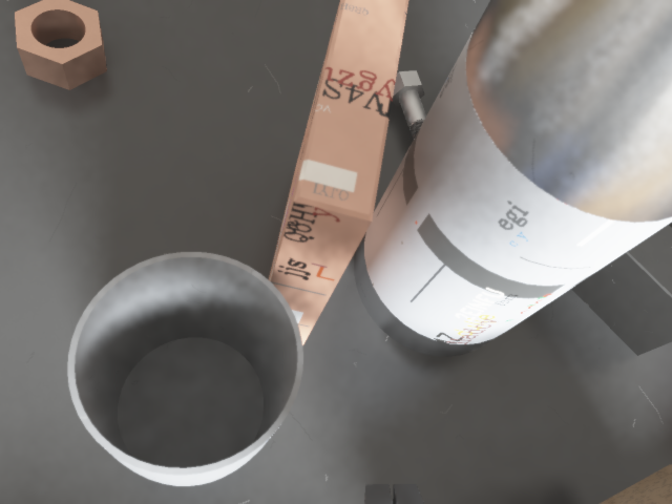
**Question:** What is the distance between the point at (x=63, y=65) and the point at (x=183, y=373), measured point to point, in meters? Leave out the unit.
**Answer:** 0.109

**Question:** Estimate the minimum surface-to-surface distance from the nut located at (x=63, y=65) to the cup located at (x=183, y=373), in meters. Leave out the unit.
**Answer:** 0.096

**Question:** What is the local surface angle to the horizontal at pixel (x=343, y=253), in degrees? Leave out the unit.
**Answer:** 90

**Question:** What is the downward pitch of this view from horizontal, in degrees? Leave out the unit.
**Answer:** 63

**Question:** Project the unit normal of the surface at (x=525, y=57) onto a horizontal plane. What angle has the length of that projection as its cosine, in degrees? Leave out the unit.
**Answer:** 26

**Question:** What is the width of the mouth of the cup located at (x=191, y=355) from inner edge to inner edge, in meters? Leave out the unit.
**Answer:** 0.044

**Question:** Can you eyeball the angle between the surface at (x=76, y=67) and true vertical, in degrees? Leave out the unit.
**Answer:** 0

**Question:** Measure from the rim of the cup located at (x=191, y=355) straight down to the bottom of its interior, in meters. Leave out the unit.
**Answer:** 0.055

